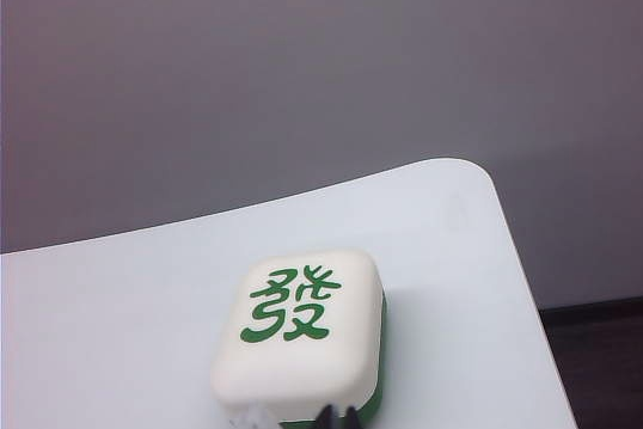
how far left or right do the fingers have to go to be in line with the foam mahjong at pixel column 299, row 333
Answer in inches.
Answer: About 1.6 inches to the left.
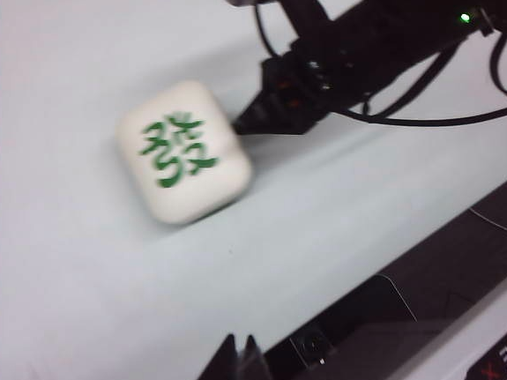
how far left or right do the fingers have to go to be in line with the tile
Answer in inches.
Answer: About 2.6 inches to the left.
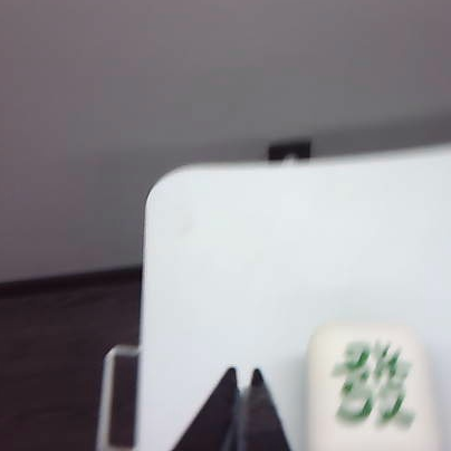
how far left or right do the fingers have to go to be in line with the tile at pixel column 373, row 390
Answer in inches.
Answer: About 2.4 inches to the right.
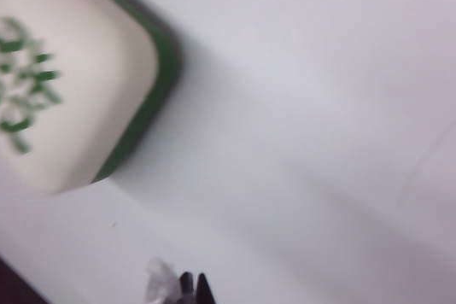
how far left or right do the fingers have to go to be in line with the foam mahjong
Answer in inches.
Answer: About 2.6 inches to the left.
